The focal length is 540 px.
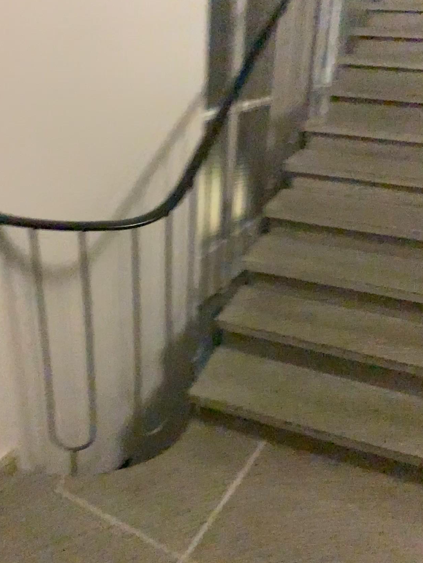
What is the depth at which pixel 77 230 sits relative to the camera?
65.0 inches

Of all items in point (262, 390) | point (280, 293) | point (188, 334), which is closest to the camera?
point (262, 390)

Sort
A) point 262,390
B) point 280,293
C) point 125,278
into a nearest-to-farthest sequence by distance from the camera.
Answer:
point 262,390 < point 125,278 < point 280,293

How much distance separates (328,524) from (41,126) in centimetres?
153

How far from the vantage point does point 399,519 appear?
1.76m

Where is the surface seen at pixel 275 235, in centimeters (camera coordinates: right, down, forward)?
(30, -22, 257)

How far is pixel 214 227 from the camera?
2.68 meters

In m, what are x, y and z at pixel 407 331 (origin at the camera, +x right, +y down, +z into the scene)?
(0.79, 0.20, 2.21)

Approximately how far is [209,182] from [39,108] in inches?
45.9

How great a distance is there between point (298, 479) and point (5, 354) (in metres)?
1.08

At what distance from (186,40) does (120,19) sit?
0.48 meters

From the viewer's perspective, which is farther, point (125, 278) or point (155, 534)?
point (125, 278)

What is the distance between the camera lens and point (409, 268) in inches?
95.7

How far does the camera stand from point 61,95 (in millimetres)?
1663

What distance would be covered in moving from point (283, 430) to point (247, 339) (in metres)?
0.48

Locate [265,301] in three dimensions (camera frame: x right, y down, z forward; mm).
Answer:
(237, 88, 2401)

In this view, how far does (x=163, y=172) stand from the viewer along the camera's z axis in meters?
2.31

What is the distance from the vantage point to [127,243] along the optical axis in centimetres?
222

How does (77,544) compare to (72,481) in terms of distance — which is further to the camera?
(72,481)

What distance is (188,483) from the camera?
72.8 inches

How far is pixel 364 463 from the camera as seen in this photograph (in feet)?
6.48

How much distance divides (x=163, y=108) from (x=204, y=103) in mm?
392

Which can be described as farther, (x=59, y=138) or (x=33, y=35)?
(x=59, y=138)
